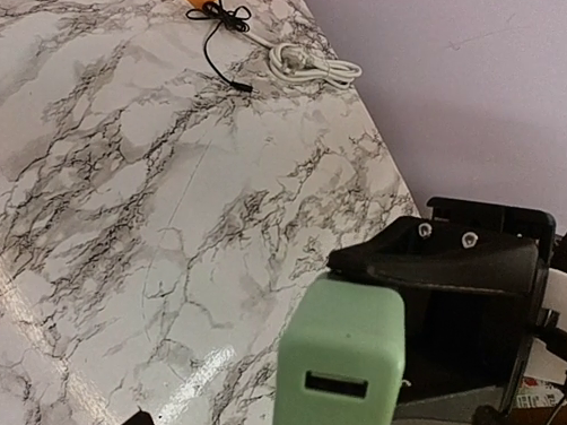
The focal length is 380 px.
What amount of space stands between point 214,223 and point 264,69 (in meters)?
0.230

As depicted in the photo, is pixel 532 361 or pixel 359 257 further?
pixel 532 361

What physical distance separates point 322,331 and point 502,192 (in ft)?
2.155

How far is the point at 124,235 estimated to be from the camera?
1.012 ft

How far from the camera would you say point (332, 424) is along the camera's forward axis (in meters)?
0.070

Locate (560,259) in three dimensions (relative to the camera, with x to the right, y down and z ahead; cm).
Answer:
(15.6, 2.4, 17.5)

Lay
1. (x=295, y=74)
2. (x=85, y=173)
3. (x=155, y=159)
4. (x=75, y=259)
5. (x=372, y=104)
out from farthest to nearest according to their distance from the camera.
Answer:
(x=372, y=104)
(x=295, y=74)
(x=155, y=159)
(x=85, y=173)
(x=75, y=259)

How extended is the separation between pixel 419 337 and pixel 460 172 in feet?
1.795

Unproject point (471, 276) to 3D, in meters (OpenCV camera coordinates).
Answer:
(0.060, 0.020, 0.110)

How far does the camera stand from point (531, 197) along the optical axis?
0.576m

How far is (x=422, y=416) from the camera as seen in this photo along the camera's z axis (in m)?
0.112

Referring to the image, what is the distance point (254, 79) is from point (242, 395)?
0.365 meters

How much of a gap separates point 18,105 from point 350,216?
42.1 centimetres

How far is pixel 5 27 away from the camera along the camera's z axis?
0.865ft

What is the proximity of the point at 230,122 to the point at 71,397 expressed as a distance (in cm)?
31.7

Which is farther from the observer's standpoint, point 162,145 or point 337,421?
point 162,145

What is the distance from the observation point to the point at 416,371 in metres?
0.141

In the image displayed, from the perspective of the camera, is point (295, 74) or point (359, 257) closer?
point (359, 257)

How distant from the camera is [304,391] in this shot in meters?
0.070

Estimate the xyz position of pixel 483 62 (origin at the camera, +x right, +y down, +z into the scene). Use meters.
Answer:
(0.311, -0.242, 0.515)

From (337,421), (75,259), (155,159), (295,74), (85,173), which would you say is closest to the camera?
(337,421)

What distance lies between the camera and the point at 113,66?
0.336m

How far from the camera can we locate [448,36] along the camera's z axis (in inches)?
20.72
